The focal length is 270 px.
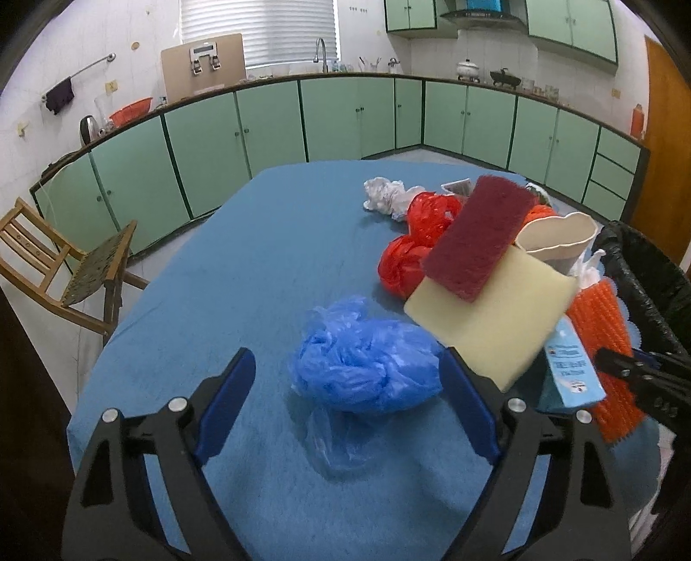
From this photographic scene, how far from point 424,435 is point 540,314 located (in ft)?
0.312

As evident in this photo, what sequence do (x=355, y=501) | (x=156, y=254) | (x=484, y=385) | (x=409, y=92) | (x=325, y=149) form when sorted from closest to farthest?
(x=484, y=385) → (x=355, y=501) → (x=156, y=254) → (x=325, y=149) → (x=409, y=92)

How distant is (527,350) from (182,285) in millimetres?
307

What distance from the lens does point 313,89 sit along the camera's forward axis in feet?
4.624

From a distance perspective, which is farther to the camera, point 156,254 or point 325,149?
point 325,149

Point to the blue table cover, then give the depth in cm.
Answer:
[181, 327], 20.4 cm

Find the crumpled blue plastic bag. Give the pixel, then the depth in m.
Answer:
(362, 362), 0.120 m

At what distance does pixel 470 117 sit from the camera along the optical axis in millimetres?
1838

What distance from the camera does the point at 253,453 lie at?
13.0 centimetres

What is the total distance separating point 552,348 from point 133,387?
31.4 centimetres

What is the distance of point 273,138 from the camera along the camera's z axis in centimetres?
145.9

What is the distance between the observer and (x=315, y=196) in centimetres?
37.8

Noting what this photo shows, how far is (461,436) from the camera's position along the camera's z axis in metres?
0.129

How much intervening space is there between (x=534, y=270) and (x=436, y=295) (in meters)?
0.065

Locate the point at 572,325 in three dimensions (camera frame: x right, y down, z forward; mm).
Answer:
(169, 32, 144)

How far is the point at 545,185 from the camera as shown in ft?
5.335

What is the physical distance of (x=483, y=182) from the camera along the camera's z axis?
0.150m

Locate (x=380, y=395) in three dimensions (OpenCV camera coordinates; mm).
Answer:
(15, 52, 114)

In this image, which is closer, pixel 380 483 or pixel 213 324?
pixel 380 483
